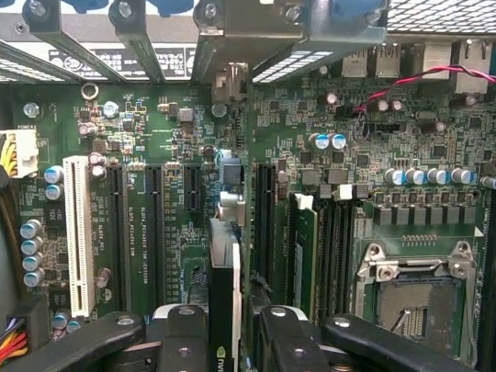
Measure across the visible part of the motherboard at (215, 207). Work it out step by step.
Real size ≈ 27.4 cm
Edges: (21, 195), (488, 224)
Size in the image = √((488 - 21)² + (224 - 195)²) = 468 px
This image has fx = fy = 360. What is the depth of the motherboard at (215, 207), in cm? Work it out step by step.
Depth = focal length × real size / size in the image = 360 × 27.4 / 468 = 21.1 cm
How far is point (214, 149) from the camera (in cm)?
20.1
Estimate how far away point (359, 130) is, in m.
0.20
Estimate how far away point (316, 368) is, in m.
0.08
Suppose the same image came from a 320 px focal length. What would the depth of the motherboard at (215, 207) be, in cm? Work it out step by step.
Depth = focal length × real size / size in the image = 320 × 27.4 / 468 = 18.7 cm
